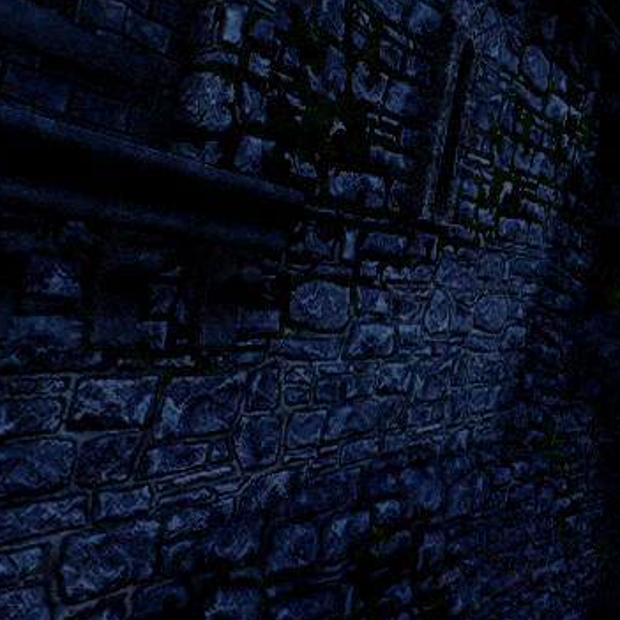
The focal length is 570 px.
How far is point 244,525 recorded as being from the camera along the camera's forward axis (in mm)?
5446

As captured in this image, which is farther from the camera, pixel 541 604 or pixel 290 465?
pixel 541 604

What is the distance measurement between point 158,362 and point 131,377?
231mm

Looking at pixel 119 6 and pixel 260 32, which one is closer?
pixel 119 6

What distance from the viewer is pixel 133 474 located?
15.0ft

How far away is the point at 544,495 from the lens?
9668mm

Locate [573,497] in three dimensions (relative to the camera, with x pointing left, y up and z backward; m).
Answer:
(-4.67, -3.26, -10.27)

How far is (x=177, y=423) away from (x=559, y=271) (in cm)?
707

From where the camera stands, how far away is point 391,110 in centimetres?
582

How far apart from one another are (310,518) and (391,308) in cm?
239

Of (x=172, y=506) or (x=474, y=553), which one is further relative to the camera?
(x=474, y=553)

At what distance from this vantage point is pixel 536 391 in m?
9.31

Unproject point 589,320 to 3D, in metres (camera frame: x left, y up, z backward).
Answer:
(-5.04, -0.15, -10.18)

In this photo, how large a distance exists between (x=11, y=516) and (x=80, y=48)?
3.26m

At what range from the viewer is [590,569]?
11.0 metres

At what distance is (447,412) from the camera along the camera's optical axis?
25.7 ft

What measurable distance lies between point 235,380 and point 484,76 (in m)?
4.95

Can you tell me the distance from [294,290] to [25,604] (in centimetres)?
314

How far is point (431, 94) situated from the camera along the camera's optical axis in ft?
20.3

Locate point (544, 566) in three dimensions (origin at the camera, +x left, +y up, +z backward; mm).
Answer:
(-3947, -4238, -9830)

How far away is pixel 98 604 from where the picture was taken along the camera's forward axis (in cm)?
461

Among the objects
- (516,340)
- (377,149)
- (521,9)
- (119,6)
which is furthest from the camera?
(516,340)

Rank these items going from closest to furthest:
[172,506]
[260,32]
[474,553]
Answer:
[260,32] < [172,506] < [474,553]
